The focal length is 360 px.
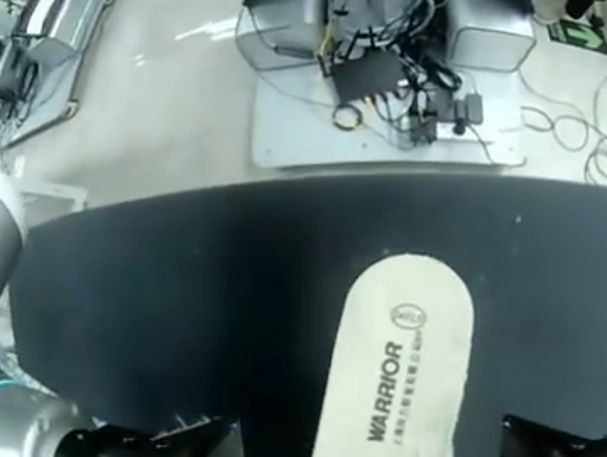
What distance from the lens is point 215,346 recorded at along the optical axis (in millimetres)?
327

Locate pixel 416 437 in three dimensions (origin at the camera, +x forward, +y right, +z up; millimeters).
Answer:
(147, 53, -101)

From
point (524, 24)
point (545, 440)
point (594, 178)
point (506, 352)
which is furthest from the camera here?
point (594, 178)

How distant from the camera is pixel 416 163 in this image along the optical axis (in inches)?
37.51

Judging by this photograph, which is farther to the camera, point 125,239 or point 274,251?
point 125,239

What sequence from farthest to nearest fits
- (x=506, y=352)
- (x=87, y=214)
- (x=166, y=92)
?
(x=166, y=92)
(x=87, y=214)
(x=506, y=352)

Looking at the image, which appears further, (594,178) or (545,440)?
(594,178)

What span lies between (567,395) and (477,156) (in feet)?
2.58

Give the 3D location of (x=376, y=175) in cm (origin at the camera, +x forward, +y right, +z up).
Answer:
(30.9, 6.2, 4.8)

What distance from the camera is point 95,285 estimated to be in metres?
0.37

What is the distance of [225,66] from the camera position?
1.17 meters

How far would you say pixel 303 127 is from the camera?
3.349 ft

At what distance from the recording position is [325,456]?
152mm

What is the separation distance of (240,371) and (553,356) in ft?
0.99

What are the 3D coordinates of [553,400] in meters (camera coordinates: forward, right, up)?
(0.250, 0.237, -0.157)

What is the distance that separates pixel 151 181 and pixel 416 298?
122.2 cm

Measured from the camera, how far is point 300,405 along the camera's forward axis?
11.96 inches

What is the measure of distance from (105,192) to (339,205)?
1.26m

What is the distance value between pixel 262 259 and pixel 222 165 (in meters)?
0.87

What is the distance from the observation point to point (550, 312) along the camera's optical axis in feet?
0.86

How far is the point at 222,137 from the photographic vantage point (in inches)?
44.94

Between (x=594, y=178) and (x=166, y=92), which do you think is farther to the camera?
(x=166, y=92)

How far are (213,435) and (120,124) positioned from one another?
147.3 cm
